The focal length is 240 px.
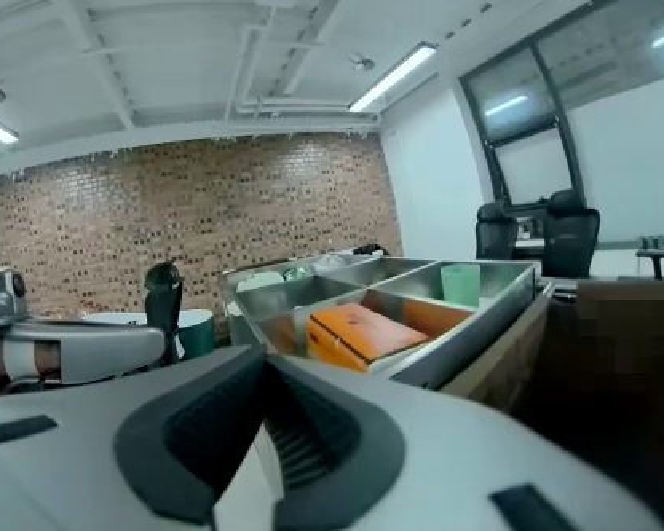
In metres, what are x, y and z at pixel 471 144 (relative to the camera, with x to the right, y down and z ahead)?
(1.555, -1.203, 2.315)

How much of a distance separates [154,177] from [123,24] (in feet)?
5.05

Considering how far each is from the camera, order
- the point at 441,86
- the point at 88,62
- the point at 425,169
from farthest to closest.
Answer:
the point at 425,169
the point at 441,86
the point at 88,62

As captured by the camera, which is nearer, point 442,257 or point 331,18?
point 331,18

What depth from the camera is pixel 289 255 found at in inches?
110.54

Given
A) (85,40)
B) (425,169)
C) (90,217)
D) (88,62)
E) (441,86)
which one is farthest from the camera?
(425,169)

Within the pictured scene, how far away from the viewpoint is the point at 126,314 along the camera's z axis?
6.140 feet

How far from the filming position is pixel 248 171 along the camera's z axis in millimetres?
2460

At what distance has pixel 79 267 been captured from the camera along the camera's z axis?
5.341ft

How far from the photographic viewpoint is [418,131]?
2.77 m

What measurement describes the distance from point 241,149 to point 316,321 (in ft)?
8.82

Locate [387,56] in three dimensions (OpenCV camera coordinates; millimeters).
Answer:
(734, -2161, 2045)

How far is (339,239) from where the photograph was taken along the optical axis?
3.12 meters

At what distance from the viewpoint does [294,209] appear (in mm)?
2789

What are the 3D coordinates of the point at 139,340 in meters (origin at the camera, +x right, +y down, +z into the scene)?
(-0.121, 0.055, 0.124)

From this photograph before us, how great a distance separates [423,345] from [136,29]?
2286mm

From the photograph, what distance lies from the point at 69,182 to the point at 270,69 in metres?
2.54

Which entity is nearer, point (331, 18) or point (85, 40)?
point (85, 40)

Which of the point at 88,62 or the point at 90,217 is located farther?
the point at 90,217

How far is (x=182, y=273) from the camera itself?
2.22 meters

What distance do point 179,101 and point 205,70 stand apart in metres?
0.58

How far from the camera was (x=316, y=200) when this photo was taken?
292.4 cm

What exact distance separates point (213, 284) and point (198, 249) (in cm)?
42.1
